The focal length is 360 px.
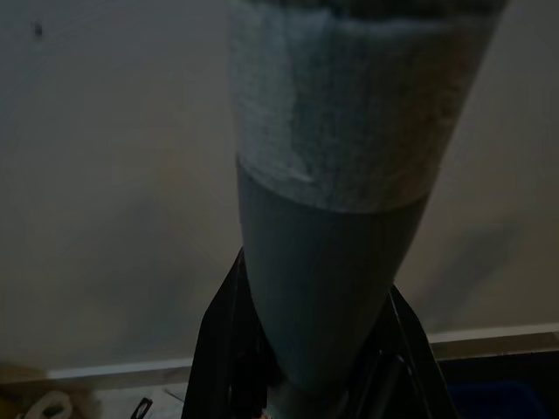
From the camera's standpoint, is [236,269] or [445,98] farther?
[236,269]

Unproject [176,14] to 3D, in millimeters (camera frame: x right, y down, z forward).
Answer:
(-72, -134, 240)

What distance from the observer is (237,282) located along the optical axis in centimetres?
7.4

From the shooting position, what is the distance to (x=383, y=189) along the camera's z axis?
0.052 metres

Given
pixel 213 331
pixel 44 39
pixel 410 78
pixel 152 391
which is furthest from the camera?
pixel 152 391

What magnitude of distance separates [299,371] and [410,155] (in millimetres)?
45

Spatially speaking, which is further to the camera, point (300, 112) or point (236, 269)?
point (236, 269)

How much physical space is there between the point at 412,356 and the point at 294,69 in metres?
0.053

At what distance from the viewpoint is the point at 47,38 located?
0.813 feet

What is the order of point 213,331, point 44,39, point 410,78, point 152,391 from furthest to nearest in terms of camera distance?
point 152,391, point 44,39, point 213,331, point 410,78

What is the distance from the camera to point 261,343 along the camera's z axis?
65 millimetres

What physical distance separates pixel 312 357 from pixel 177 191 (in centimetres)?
29.6

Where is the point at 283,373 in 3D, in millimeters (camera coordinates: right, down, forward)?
(0, 32, 69)

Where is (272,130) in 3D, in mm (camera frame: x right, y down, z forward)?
(-2, -12, 53)

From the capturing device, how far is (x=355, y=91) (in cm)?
4.6

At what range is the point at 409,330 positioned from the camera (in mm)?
69

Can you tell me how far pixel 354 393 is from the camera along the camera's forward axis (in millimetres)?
72

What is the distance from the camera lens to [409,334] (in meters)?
0.068

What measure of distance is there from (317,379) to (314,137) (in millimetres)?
47

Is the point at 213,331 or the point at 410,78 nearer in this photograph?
the point at 410,78

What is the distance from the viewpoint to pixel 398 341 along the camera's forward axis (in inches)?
2.61

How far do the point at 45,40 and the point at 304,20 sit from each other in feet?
0.928

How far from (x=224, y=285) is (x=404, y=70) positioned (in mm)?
55
